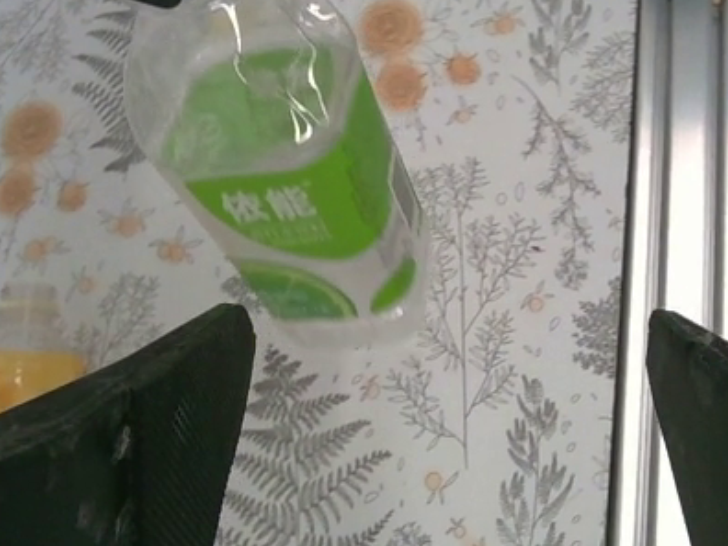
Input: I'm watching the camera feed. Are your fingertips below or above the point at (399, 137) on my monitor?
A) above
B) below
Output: B
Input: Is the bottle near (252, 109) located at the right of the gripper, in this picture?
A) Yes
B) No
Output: B
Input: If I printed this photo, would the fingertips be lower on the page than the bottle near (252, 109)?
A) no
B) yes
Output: B
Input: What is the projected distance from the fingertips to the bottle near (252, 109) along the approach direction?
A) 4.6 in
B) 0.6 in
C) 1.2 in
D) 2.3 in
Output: D
